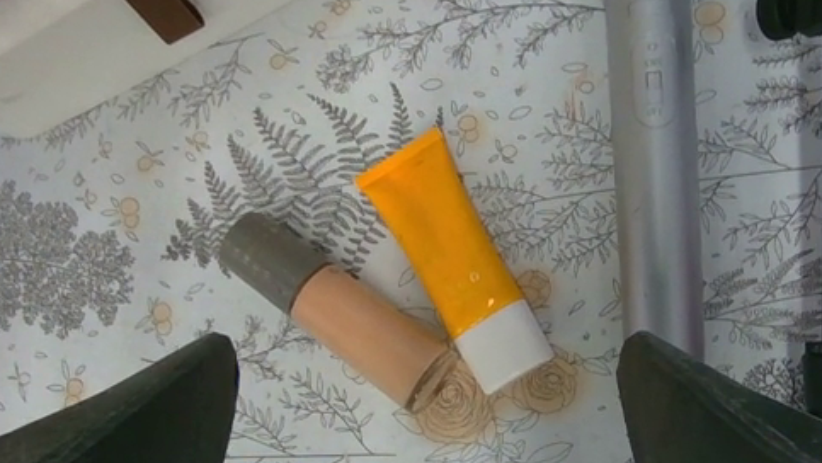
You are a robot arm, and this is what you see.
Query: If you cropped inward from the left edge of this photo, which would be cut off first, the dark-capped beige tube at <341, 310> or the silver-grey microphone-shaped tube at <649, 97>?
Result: The dark-capped beige tube.
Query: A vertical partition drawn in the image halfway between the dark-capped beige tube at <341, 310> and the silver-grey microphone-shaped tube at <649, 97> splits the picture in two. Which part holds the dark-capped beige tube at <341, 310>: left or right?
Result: Left.
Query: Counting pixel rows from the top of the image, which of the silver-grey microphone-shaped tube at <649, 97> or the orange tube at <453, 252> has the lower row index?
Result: The silver-grey microphone-shaped tube.
